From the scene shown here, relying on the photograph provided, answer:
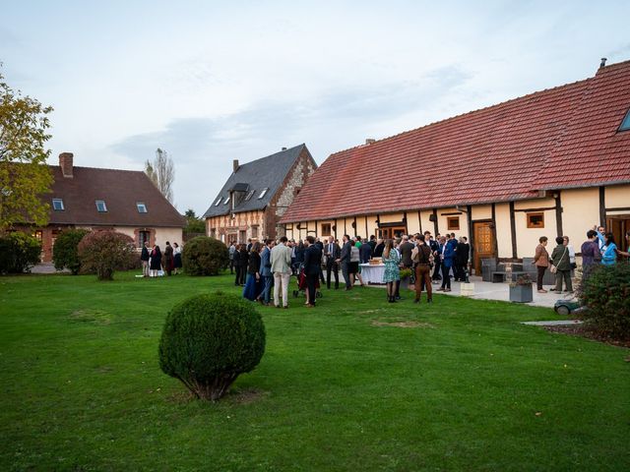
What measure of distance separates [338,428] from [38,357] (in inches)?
211

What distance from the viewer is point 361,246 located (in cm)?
2131

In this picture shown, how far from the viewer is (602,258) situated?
12.9 meters

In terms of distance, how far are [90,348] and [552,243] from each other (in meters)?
14.0

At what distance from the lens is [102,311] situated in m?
13.7

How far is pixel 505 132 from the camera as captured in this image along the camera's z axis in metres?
21.7

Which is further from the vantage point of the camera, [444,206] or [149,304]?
[444,206]

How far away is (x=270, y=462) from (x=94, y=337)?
6.50 m

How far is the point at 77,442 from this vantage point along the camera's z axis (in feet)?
16.6

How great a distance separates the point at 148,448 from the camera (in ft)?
16.0

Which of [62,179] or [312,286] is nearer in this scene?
[312,286]

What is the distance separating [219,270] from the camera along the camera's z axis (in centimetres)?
2647

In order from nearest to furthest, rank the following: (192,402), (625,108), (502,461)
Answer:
(502,461), (192,402), (625,108)

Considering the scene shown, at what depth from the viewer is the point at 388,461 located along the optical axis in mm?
4516

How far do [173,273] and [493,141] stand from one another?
16488 millimetres

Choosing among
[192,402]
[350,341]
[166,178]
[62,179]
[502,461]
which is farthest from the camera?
[166,178]

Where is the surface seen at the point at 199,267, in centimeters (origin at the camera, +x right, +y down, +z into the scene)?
(-541, 150, 2586)

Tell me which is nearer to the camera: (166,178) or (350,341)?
(350,341)

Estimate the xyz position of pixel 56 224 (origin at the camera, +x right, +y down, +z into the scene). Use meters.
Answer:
(-18.42, -0.81, 39.44)

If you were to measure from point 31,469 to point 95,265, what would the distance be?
20420 millimetres

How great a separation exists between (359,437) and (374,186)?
73.5ft

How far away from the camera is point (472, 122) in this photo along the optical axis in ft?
79.7

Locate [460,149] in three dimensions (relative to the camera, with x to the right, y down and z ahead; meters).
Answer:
(6.14, -3.65, 23.41)
